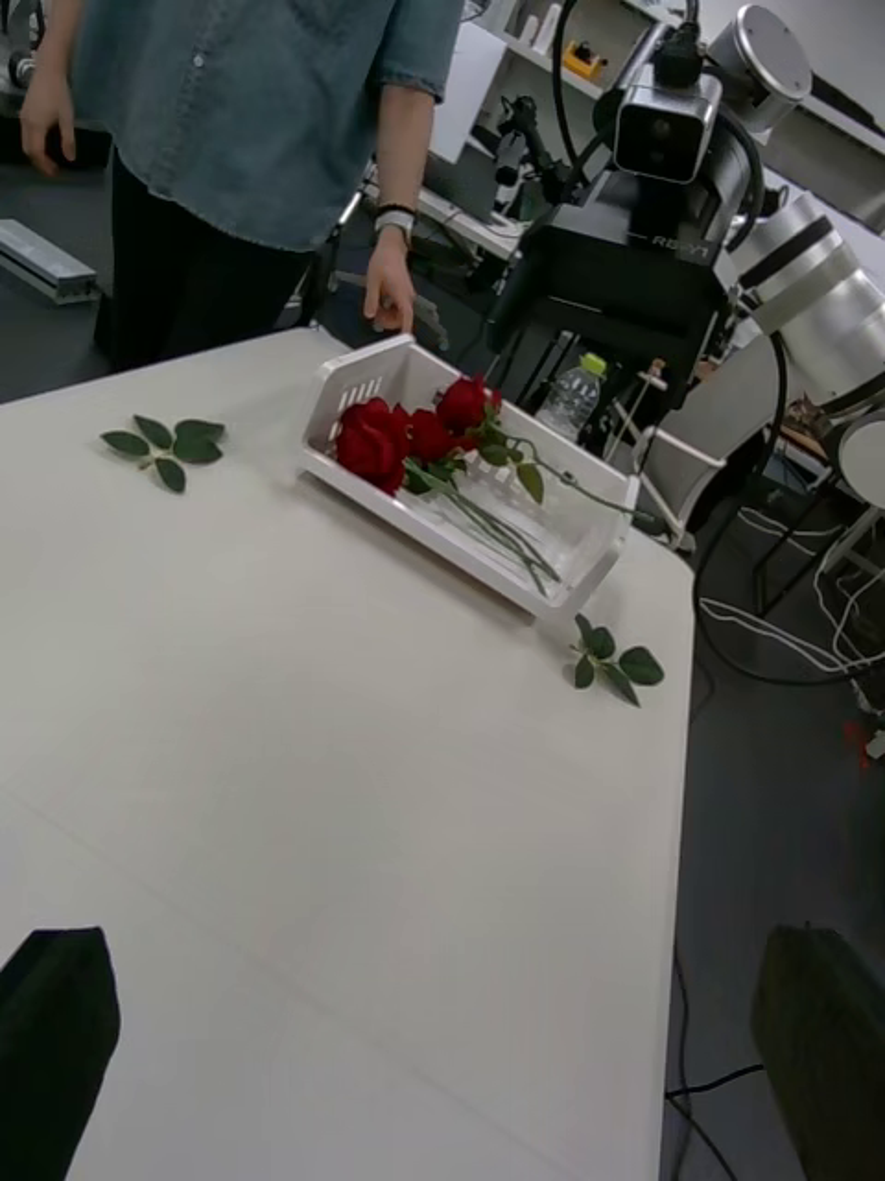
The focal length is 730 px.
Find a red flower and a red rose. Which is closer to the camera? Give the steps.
Red flower: pixel (461, 408), depth ≈ 88.5 cm
Red rose: pixel (373, 440), depth ≈ 77.3 cm
Comparison: 77.3 < 88.5
Answer: red rose
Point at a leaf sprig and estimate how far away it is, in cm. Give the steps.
Location: (157, 449)
Edge pixels: (114, 452), (220, 458)
Size in pixels = √((220 − 114)² + (458 − 452)²) = 106 px
Actual size ≈ 10.4 cm
Distance = focal length × actual size ÷ size in pixels = 730 × 10.4 ÷ 106 = 71.6 cm
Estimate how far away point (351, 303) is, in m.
3.608
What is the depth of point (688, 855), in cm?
177.1
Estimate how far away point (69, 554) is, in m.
0.560
